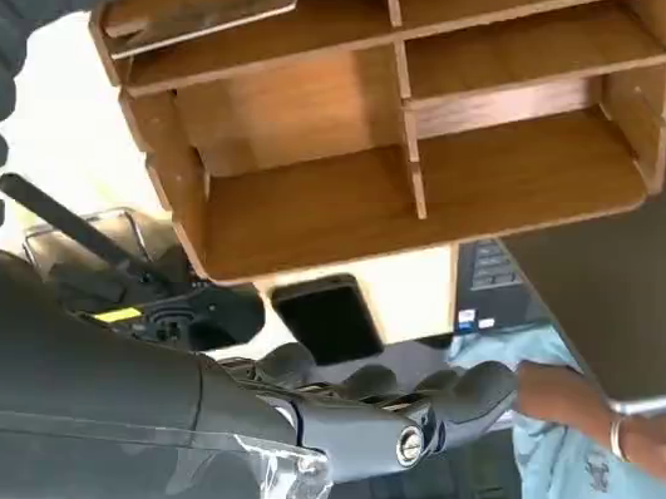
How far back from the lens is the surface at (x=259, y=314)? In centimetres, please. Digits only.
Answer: 48.6
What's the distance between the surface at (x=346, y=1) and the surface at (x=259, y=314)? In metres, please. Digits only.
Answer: 0.324
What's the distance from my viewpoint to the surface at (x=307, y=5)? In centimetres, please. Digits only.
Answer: 21.1
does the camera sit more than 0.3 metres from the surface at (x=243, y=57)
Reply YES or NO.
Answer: NO.
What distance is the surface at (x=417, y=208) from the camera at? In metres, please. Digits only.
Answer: 0.244
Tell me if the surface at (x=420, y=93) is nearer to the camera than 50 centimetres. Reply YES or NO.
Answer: YES.
